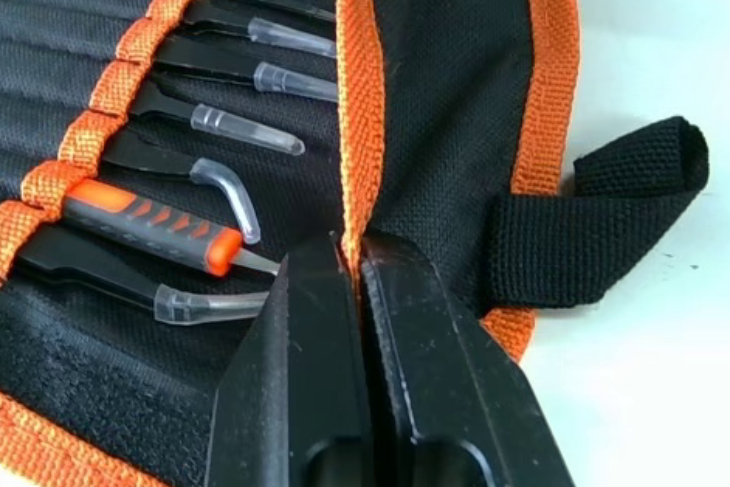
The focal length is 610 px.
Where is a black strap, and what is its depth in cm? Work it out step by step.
Position in the image: (597, 205)
Endpoints: (481, 279), (707, 173)
Size in pixels = sqrt((707 - 481)^2 + (279 - 173)^2) = 250 px
Physical size: about 4.8 cm
Distance = focal length * physical size / size in pixels = 610 * 4.8 / 250 = 11.7 cm
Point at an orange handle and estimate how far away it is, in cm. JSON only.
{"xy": [154, 224], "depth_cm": 11.9}
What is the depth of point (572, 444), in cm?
9.8
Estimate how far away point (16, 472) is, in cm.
9.5
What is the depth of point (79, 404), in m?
0.099
